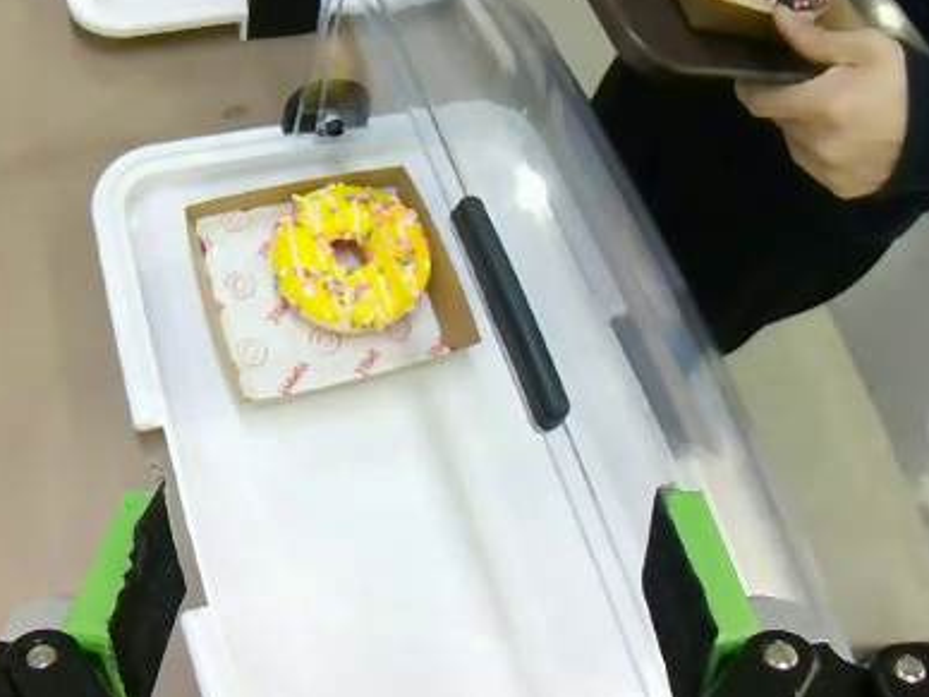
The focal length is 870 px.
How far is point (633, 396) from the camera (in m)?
0.522
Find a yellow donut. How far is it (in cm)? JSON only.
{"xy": [336, 298], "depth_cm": 49.0}
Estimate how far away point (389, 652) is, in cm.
42.0
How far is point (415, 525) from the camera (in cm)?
45.9
